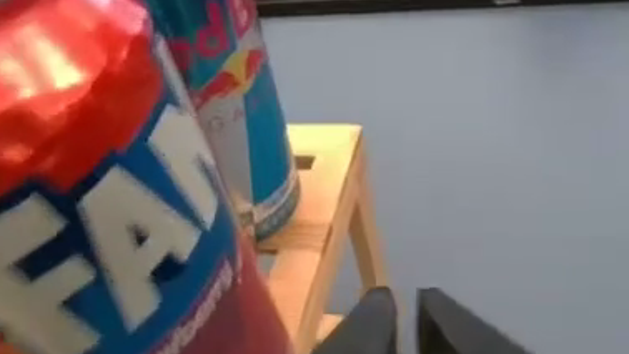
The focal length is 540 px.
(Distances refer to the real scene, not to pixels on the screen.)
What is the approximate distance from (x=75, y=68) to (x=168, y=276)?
0.038m

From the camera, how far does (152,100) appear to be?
0.090 meters

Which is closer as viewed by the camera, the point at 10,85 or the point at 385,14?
the point at 10,85

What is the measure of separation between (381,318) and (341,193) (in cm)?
12.2

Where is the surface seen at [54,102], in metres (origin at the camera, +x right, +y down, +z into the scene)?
(-0.036, -0.010, 0.078)

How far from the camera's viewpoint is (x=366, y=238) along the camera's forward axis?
0.258 metres

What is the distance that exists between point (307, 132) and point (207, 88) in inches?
3.76

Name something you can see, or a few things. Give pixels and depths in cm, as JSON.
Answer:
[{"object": "blue can", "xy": [217, 83], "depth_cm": 14.8}]

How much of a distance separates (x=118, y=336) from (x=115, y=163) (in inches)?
1.26

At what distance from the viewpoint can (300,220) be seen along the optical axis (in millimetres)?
198

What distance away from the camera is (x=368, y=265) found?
0.271 meters

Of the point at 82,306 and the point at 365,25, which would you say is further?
the point at 365,25

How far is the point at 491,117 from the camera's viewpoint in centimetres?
48.6

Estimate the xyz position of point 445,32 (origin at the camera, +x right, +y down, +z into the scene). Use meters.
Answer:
(0.149, -0.163, 0.614)

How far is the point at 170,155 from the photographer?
94 mm

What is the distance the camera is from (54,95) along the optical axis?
0.079m

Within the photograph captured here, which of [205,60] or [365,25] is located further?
[365,25]

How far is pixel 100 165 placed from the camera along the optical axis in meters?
0.084
